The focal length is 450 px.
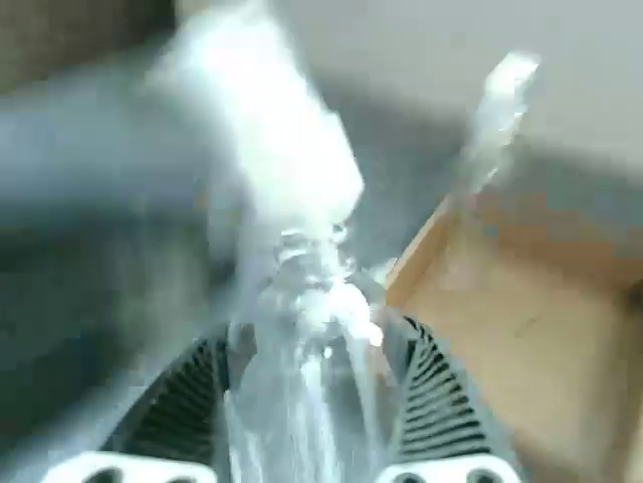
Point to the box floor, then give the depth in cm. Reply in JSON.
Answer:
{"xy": [522, 333], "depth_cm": 30.1}

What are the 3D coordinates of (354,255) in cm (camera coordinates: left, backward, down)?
(-1.6, -36.3, 1.0)

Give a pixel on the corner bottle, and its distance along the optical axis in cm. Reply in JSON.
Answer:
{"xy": [497, 112], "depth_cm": 23.8}

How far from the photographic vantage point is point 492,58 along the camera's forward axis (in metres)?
0.418

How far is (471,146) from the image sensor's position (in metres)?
0.254

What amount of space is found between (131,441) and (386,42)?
0.473 meters

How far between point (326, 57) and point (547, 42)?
9.61 inches

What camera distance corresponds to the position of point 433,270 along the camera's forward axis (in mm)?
345

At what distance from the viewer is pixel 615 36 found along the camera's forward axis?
0.351 metres

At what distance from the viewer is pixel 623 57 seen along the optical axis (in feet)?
1.169

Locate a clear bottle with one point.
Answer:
(302, 322)

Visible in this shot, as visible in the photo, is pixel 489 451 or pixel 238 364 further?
pixel 238 364

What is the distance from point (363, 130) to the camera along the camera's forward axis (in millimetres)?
508

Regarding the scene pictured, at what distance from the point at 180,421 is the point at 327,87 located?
51.6cm

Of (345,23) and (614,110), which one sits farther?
(345,23)

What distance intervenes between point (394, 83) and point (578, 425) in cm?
37.2

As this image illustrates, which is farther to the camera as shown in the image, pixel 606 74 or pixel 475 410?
pixel 606 74

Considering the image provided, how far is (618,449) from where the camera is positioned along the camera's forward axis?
220mm

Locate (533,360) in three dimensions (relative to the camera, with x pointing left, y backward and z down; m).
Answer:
(-0.126, -0.286, 0.074)

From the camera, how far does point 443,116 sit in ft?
1.577
